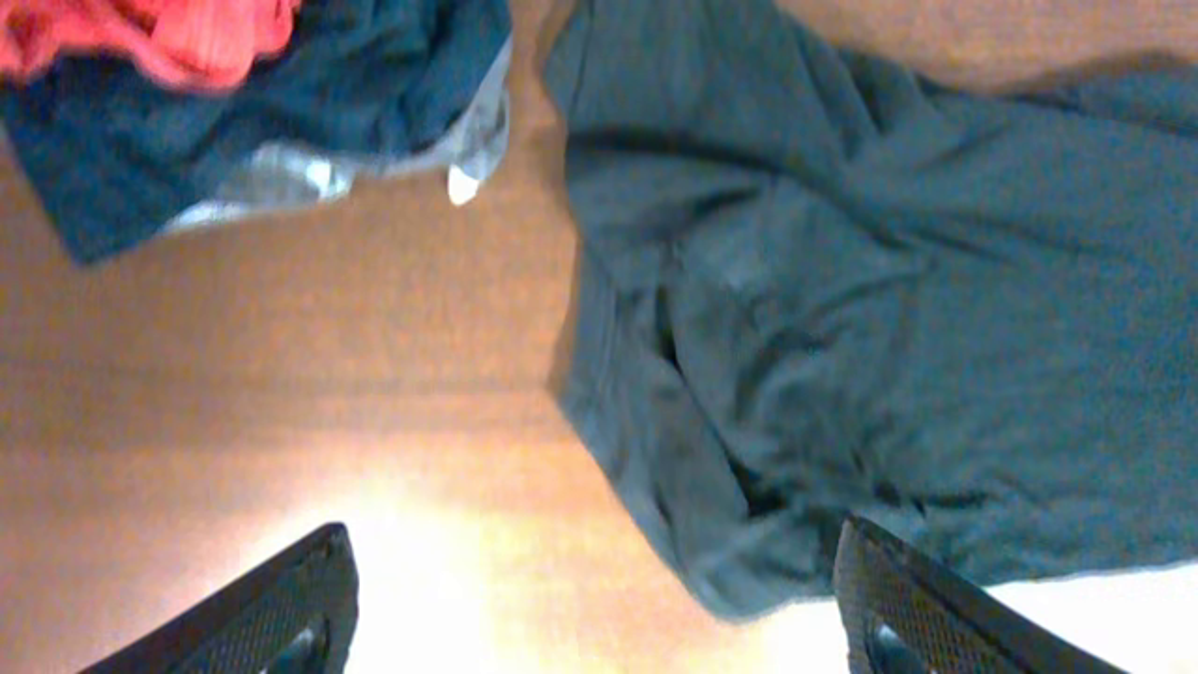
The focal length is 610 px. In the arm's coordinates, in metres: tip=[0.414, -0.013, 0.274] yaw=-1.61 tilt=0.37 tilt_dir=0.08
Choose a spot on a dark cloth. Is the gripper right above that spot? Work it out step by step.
Dark cloth: pixel (888, 345)
Spot straight below the gripper: (620, 351)
Error right in the picture ≈ 0.166 m
Error up in the picture ≈ 0.006 m
Picture right, in the arm's axes = (cos(yaw), sin(yaw)) = (cos(-1.61), sin(-1.61)) = (-0.039, -0.999)
Picture up, in the arm's axes = (-sin(yaw), cos(yaw)) = (0.999, -0.039)
Move = error right × picture right + error up × picture up = 0.166 × (-0.039, -0.999) + 0.006 × (0.999, -0.039) = (0.000, -0.166) m
New position = tip + move = (0.414, -0.013) + (0.000, -0.166) = (0.414, -0.179) m
Length of the move = √(0.000² + (-0.166)²) = 0.166 m
Lined up (within 0.02 m)? 0.166 ≥ 0.02, so no
